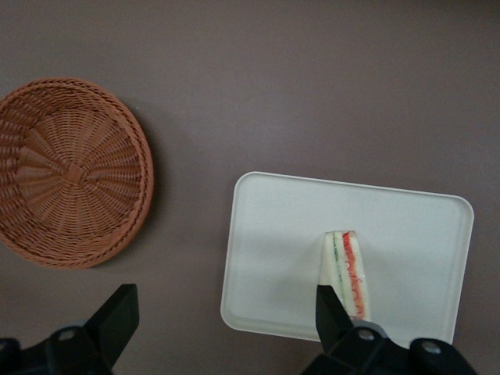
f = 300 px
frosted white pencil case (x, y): no frosted white pencil case visible
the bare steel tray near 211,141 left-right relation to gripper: not in the image
